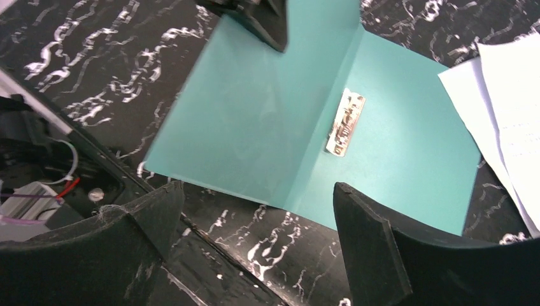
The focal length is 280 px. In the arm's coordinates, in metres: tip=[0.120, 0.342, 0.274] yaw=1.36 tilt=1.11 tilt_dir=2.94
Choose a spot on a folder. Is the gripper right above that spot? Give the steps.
Folder: pixel (241, 143)
Spot straight below the gripper: (268, 210)
Gap right in the picture ≈ -0.021 m
Gap up in the picture ≈ 0.057 m
Picture right, in the arm's axes = (cos(yaw), sin(yaw)) = (cos(1.36), sin(1.36)) = (0.209, 0.978)
Picture up, in the arm's axes = (-sin(yaw), cos(yaw)) = (-0.978, 0.209)
Move = gap right * picture right + gap up * picture up = -0.021 * (0.209, 0.978) + 0.057 * (-0.978, 0.209) = (-0.060, -0.009) m
Target = tip + move = (0.120, 0.342) + (-0.060, -0.009) = (0.060, 0.333) m
Distance to move = sqrt((-0.060)^2 + (-0.009)^2) = 0.061 m
Lined up (within 0.02 m)? 0.061 >= 0.02, so no
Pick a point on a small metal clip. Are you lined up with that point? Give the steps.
Small metal clip: pixel (351, 103)
Spot straight below the gripper: (268, 210)
Gap right in the picture ≈ 0.131 m
Gap up in the picture ≈ 0.161 m
Picture right, in the arm's axes = (cos(yaw), sin(yaw)) = (cos(1.36), sin(1.36)) = (0.209, 0.978)
Picture up, in the arm's axes = (-sin(yaw), cos(yaw)) = (-0.978, 0.209)
Move = gap right * picture right + gap up * picture up = 0.131 * (0.209, 0.978) + 0.161 * (-0.978, 0.209) = (-0.130, 0.162) m
Target = tip + move = (0.120, 0.342) + (-0.130, 0.162) = (-0.010, 0.504) m
Distance to move = sqrt((-0.130)^2 + 0.162^2) = 0.208 m
Lined up (within 0.02 m)? 0.208 >= 0.02, so no
